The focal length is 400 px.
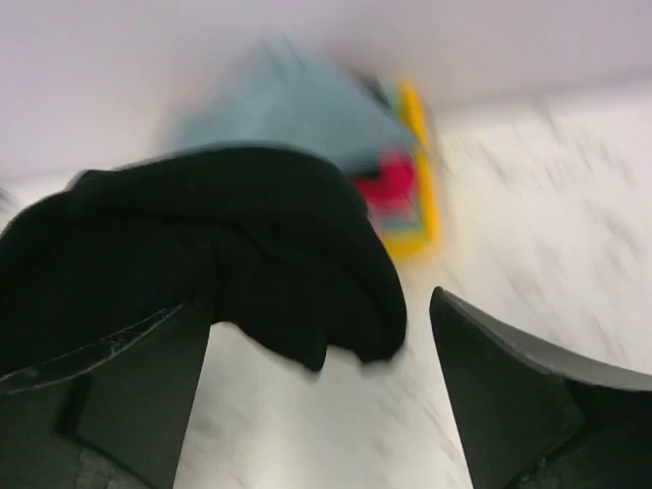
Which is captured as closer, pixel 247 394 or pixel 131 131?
pixel 247 394

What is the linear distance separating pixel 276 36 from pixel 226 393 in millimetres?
418

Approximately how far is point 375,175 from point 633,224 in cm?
26.6

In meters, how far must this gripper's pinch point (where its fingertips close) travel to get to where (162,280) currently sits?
0.066

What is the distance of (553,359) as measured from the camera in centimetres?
8.4

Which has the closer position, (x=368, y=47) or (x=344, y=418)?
(x=344, y=418)

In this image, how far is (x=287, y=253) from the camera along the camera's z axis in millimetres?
171

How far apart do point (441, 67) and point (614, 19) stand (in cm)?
19.9

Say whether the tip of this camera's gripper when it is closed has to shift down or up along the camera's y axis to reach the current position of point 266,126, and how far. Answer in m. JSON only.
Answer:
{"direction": "up", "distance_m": 0.126}

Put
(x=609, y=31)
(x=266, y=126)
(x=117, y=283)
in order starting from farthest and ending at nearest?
(x=609, y=31) → (x=266, y=126) → (x=117, y=283)

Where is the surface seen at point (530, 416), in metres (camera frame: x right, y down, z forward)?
(0.041, 0.034, 0.079)

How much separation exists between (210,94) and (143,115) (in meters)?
0.116

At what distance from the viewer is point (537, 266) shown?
40.4 cm

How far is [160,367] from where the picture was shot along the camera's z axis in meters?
0.105

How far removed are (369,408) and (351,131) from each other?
26.4cm

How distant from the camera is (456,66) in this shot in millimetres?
520

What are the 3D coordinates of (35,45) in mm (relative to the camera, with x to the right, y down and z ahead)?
(-354, -245, 483)

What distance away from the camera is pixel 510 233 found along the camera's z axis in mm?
424

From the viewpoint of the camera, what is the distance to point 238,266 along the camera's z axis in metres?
0.169

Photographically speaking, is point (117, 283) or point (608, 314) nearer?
point (117, 283)

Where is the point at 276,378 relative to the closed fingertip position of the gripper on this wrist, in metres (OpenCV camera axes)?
(-0.048, 0.117, 0.265)

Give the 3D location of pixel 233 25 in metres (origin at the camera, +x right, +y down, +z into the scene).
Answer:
(-0.107, -0.260, 0.467)

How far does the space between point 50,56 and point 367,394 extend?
557 mm

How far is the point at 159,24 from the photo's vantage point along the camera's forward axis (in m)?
0.464

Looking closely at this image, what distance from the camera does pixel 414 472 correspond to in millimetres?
352

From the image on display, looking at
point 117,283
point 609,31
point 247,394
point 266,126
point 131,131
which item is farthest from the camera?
point 131,131

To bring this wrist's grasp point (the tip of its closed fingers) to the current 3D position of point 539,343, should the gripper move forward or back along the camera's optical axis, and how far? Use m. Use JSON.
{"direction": "back", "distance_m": 0.055}
